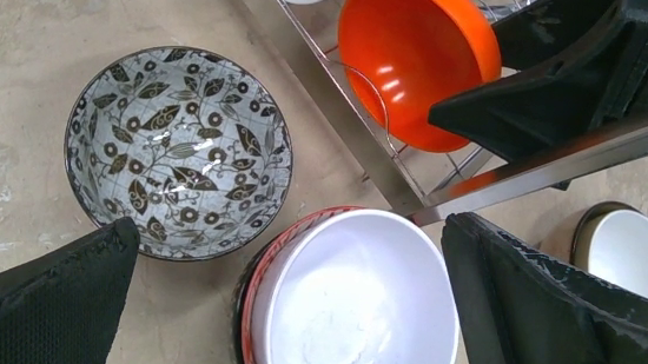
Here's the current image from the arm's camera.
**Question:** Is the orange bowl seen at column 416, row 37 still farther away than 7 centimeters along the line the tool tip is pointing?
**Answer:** yes

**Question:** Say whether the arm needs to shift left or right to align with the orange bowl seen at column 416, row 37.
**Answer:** right

